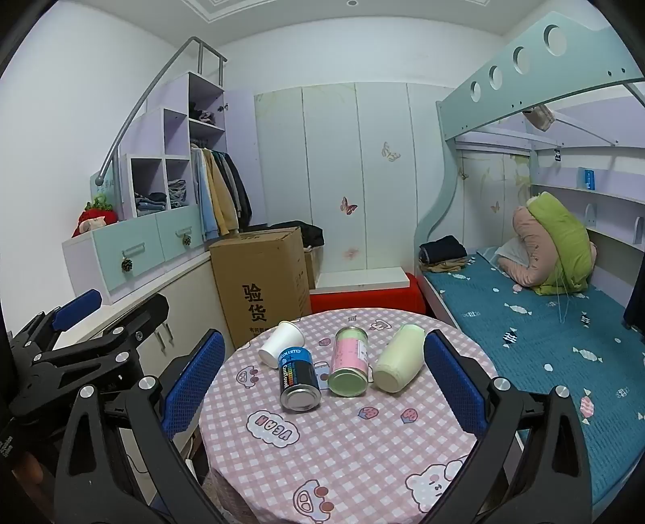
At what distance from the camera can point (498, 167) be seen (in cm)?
153.4

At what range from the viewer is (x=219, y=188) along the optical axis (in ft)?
4.56

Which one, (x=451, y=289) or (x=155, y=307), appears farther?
(x=451, y=289)

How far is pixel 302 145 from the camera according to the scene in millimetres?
1699

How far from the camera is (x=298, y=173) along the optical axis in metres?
1.77

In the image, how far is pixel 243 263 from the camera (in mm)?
1220

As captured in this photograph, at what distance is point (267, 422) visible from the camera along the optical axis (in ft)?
1.12

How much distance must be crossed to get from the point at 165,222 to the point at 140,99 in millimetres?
679

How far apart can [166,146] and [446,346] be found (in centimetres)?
169.7

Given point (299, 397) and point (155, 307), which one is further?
point (299, 397)

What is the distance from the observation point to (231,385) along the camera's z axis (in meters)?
0.43

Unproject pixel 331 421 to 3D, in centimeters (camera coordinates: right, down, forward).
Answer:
(1.6, 25.3, 33.7)

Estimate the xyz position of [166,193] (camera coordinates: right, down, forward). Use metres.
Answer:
(-0.786, -0.347, 1.048)

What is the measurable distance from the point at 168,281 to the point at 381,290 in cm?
127.0

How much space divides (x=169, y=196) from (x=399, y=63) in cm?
188.0

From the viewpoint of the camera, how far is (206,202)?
4.283 feet

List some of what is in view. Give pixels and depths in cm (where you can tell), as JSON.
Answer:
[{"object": "white paper cup", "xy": [281, 343], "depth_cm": 48.3}, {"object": "cardboard box", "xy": [264, 288], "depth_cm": 125.7}, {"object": "pale green cup", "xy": [399, 358], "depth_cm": 37.9}, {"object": "pink checked cloth", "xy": [354, 443], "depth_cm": 29.0}, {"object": "red box", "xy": [363, 298], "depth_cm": 157.2}, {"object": "teal sheet", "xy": [556, 318]}]

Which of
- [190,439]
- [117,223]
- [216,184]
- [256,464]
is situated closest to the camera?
[256,464]
